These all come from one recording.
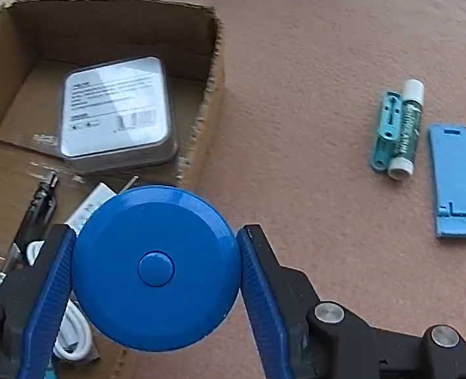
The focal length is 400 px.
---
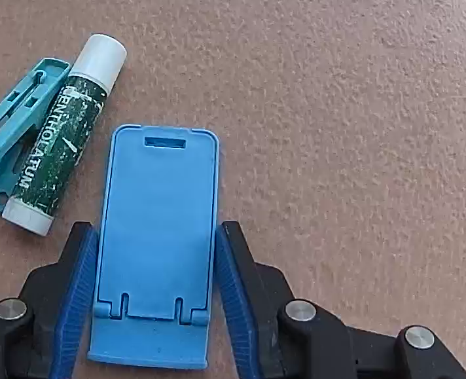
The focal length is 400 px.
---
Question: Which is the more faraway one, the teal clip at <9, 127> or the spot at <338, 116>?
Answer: the spot at <338, 116>

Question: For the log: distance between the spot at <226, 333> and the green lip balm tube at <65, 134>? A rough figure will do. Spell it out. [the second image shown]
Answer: eighty-one millimetres

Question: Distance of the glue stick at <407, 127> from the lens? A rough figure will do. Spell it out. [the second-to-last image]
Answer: two hundred thirty-eight millimetres

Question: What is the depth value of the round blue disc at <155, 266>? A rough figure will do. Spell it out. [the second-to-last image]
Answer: one hundred nine millimetres

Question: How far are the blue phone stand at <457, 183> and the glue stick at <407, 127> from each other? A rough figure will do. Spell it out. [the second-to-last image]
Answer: fifty millimetres

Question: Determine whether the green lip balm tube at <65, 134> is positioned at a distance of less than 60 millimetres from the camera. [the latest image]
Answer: no

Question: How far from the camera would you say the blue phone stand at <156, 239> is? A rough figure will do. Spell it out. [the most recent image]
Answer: one hundred twenty-one millimetres

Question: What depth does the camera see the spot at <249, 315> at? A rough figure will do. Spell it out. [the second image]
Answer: eighty-six millimetres

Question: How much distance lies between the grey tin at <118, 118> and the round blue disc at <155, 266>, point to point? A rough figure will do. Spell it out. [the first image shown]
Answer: one hundred forty-two millimetres

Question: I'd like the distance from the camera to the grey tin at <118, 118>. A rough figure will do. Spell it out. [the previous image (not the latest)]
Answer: two hundred twenty-eight millimetres

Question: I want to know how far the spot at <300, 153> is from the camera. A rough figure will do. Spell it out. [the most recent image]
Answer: one hundred forty-four millimetres

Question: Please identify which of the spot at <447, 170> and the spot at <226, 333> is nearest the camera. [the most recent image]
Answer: the spot at <226, 333>

